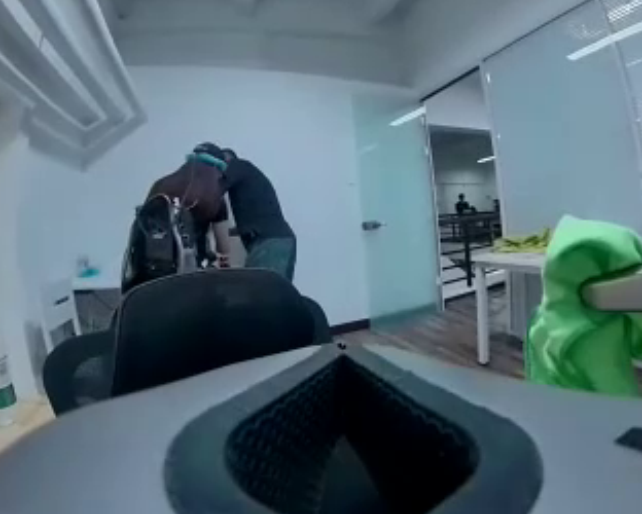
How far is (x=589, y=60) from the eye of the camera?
1.424 m

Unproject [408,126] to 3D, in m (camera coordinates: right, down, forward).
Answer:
(1.054, -1.560, 3.413)

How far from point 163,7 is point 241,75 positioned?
1178 mm

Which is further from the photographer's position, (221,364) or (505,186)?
(505,186)

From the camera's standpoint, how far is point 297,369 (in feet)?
0.323

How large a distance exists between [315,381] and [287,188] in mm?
2979

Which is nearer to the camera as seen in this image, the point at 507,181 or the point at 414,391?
the point at 414,391

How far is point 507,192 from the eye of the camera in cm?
243.5

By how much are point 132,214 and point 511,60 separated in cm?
355.6

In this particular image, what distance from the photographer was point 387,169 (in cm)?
333.6

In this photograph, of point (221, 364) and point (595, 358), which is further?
point (221, 364)

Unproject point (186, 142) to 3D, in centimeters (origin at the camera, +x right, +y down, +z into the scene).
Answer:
(-126.4, -101.7, 263.1)

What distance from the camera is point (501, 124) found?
91.62 inches

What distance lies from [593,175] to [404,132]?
2184 millimetres

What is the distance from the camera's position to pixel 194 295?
0.486 m

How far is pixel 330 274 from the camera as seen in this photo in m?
3.138

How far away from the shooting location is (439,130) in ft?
11.710
